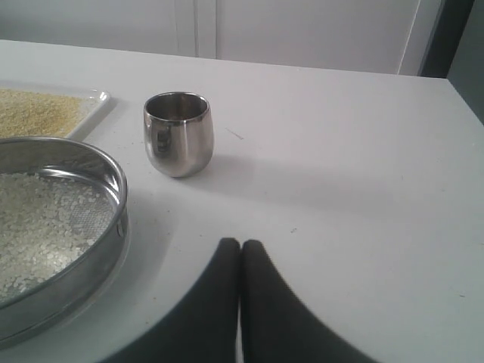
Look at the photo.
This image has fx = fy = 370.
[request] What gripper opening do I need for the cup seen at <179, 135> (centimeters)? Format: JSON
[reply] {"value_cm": 7.5}
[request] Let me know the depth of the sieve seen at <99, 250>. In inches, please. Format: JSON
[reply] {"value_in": 11.3}
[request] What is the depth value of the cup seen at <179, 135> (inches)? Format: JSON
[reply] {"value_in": 15.1}
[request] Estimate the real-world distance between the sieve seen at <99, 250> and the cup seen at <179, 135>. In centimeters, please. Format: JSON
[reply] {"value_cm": 14.3}
